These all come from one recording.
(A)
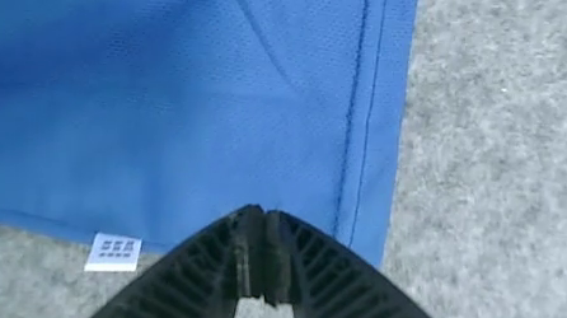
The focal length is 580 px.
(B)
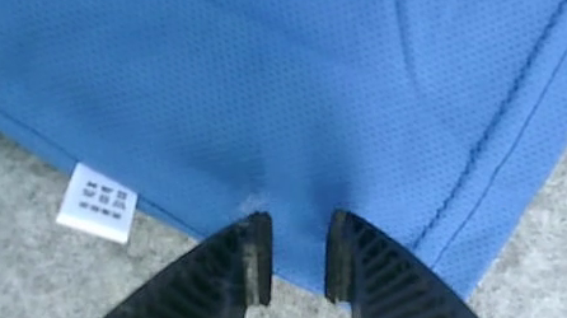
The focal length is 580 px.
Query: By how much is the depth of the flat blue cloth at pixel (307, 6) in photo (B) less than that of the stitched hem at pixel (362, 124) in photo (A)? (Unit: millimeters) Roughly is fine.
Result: 39 millimetres
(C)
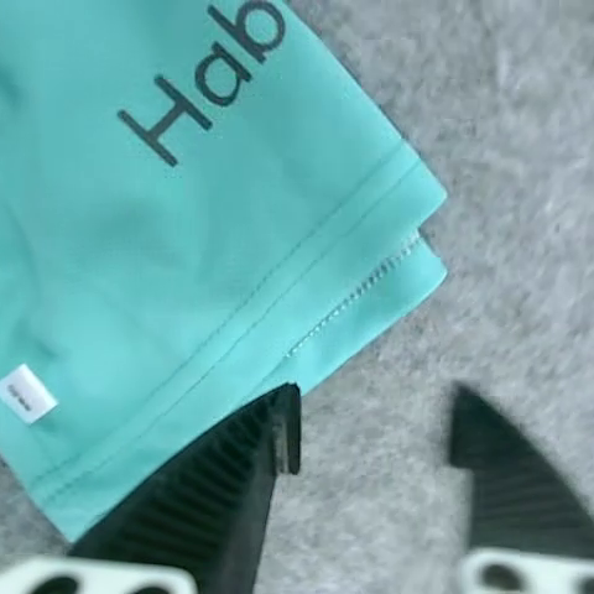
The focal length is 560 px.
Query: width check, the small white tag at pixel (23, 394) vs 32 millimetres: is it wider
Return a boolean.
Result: False
